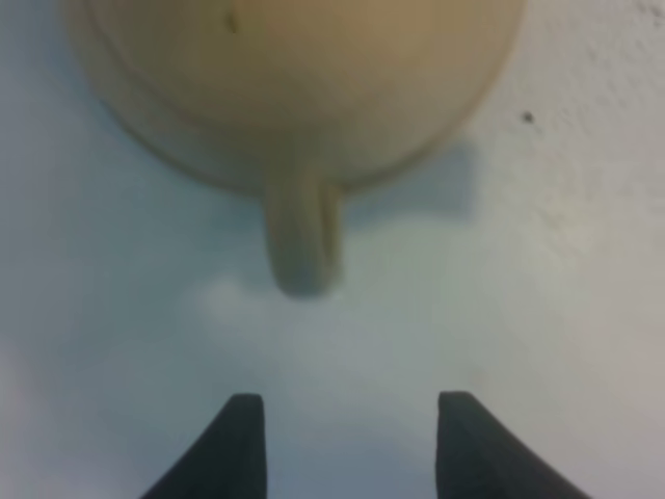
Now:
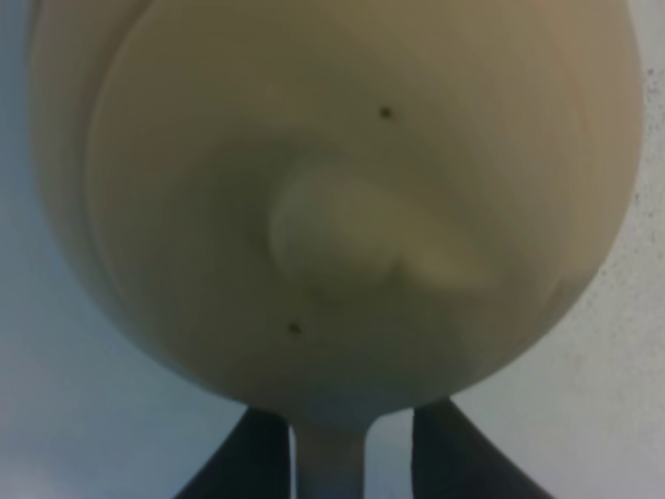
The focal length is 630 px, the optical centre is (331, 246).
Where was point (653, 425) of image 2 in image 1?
[639, 286]
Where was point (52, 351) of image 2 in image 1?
[80, 243]
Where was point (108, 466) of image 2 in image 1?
[133, 359]
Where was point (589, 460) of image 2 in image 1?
[581, 327]
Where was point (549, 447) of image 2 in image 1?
[539, 315]
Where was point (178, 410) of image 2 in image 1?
[192, 297]
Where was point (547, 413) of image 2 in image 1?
[533, 278]
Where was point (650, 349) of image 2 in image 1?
[624, 203]
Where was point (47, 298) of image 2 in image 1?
[74, 189]
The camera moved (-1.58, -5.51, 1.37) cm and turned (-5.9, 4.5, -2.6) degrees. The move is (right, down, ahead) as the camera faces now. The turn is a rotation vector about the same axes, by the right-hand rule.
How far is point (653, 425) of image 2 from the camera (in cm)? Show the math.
Same point in image 1: (639, 286)
Lens distortion: small
Corrected for the turn = (639, 286) rotated by (5.9, -4.5, 2.6) degrees = (579, 233)
Shift in y = 233 - 425 = -192 px
Pixels from centre = 233 - 246 = -13 px
Depth = (focal length * move down - pixels from centre * move ahead) / shift = (630 * (-5.51) - (-13) * 1.37) / (-192) = (-3471.3 - (-17.81)) / (-192) = -3453.49 / (-192) = 18.0 cm
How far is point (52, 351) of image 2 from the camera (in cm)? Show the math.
Same point in image 1: (80, 243)
Lens distortion: small
Corrected for the turn = (80, 243) rotated by (5.9, -4.5, 2.6) degrees = (21, 164)
Shift in y = 164 - 351 = -187 px
Pixels from centre = 164 - 246 = -82 px
Depth = (focal length * move down - pixels from centre * move ahead) / shift = (630 * (-5.51) - (-82) * 1.37) / (-187) = (-3471.3 - (-112.34)) / (-187) = -3358.96 / (-187) = 18.0 cm
